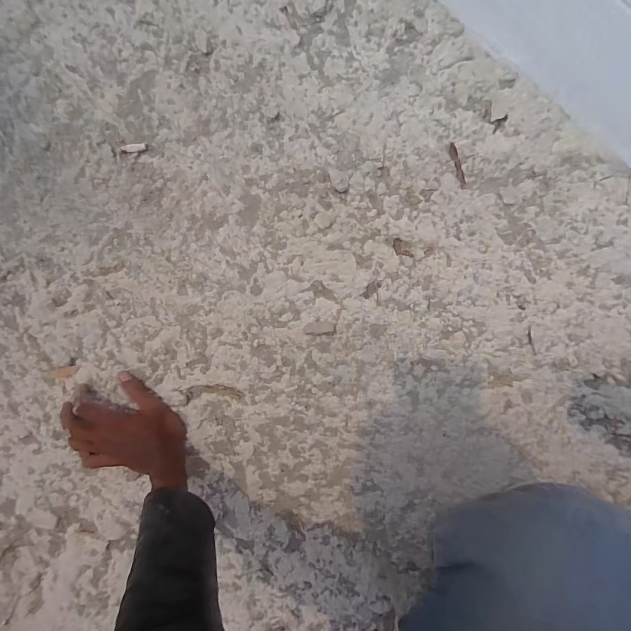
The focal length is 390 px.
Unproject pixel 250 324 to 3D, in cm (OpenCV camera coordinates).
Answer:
(-8.7, 1.3, 52.9)

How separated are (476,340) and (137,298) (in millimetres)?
455

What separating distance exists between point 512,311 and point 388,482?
0.281 m

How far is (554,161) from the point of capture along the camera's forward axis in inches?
18.75

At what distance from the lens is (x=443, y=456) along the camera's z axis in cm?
52.4

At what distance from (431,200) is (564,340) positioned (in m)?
0.242

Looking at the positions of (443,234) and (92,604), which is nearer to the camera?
(443,234)

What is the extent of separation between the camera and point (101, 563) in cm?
56.6

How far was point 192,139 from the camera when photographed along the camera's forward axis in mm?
510

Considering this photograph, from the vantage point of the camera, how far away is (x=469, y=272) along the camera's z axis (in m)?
0.497

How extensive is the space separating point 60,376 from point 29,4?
0.475m

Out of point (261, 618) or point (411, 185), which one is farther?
point (261, 618)

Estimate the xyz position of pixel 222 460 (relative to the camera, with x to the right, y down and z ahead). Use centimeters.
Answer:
(-13.1, 20.6, 55.1)

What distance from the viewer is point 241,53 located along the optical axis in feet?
1.603

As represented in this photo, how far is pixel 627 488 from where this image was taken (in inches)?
19.82

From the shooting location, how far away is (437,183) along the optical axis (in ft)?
1.610

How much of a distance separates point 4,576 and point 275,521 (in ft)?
1.336

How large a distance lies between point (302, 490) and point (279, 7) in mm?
615

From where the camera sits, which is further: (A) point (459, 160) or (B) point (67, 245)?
(B) point (67, 245)

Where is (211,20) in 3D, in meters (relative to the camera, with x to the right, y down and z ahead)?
(-0.124, -0.354, 0.488)

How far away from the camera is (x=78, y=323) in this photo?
54.6 centimetres
